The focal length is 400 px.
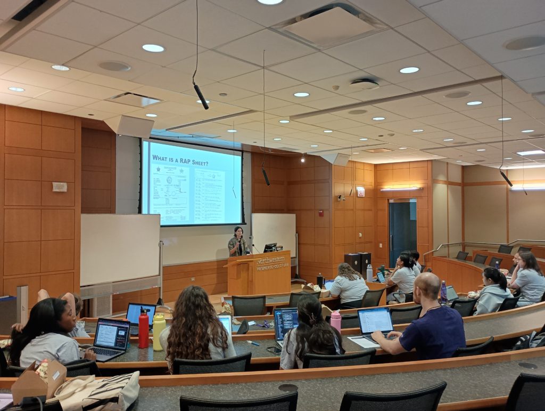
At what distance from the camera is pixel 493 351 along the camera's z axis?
368cm

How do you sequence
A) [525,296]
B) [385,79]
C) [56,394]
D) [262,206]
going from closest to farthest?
1. [56,394]
2. [385,79]
3. [525,296]
4. [262,206]

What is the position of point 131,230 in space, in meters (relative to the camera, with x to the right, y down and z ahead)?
(-2.68, 0.47, 7.68)

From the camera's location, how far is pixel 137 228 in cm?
779

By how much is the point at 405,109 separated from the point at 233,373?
482 cm

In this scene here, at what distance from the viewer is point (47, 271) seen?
624 centimetres

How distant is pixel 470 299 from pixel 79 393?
4347mm

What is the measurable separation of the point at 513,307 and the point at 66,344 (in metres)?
4.74

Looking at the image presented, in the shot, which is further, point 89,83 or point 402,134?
point 402,134

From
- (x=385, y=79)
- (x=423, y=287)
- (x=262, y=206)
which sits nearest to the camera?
(x=423, y=287)

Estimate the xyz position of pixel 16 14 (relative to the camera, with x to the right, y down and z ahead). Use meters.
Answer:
(-2.04, -1.52, 3.23)

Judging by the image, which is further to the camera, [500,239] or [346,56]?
[500,239]

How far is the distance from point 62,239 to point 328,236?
23.5ft

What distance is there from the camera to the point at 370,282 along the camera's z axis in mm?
7191

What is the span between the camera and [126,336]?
315 cm

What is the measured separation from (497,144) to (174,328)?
872 cm

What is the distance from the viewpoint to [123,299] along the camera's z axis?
820 cm

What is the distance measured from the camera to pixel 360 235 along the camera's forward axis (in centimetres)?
1273

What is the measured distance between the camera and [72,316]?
2928mm

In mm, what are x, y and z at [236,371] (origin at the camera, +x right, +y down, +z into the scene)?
(-223, 1014, 2471)

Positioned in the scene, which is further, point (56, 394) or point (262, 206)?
point (262, 206)

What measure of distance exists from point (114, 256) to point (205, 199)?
10.0 feet

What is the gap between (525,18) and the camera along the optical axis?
8.90 ft
